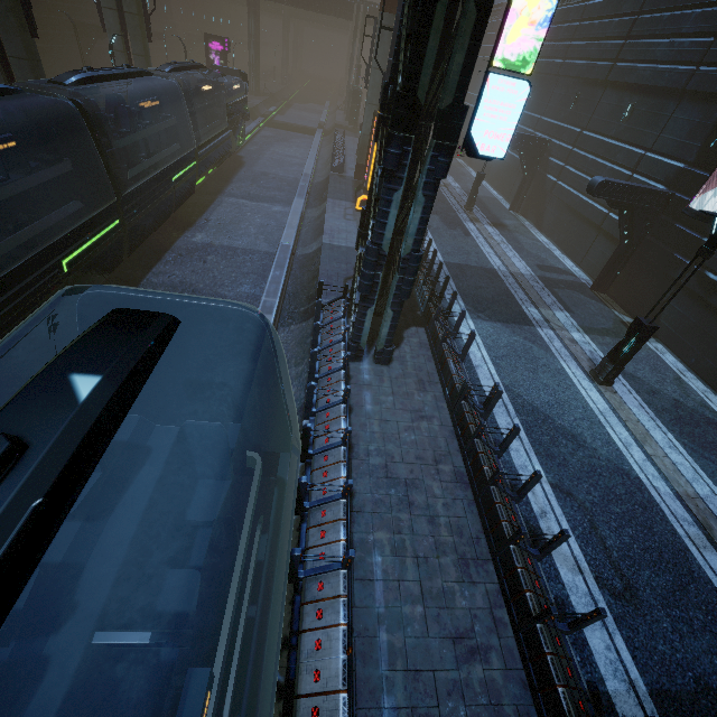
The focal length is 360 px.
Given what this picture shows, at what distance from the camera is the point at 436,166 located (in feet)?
24.5

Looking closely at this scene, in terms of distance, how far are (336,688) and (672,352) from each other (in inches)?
686

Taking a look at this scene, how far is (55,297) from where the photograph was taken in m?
9.66

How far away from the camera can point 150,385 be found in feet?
15.0

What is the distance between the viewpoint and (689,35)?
15539 millimetres

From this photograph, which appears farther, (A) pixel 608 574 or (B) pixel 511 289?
(B) pixel 511 289

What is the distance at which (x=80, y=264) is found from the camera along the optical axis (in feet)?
34.3

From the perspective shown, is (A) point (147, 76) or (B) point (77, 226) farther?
(A) point (147, 76)

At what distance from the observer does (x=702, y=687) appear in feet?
20.0

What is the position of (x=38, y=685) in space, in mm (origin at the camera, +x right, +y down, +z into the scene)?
(-2377, 2427, 2664)

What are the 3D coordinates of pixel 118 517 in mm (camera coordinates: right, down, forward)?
(-2427, 1601, 3621)

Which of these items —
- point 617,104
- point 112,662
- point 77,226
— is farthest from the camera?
point 617,104

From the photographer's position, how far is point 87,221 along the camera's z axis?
10500 mm

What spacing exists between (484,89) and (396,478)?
8.06 meters

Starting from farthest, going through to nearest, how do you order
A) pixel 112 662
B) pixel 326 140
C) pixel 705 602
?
pixel 326 140 > pixel 705 602 > pixel 112 662

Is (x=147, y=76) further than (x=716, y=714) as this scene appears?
Yes

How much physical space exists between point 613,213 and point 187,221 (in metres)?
22.3

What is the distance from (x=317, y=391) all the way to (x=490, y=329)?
7.78 m

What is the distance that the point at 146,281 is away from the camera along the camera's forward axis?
46.3 feet

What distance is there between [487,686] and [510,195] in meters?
32.0

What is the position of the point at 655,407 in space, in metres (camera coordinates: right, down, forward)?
(9.84, 1.61, 11.86)

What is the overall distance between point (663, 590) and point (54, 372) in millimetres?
10574

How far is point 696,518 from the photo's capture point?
877cm
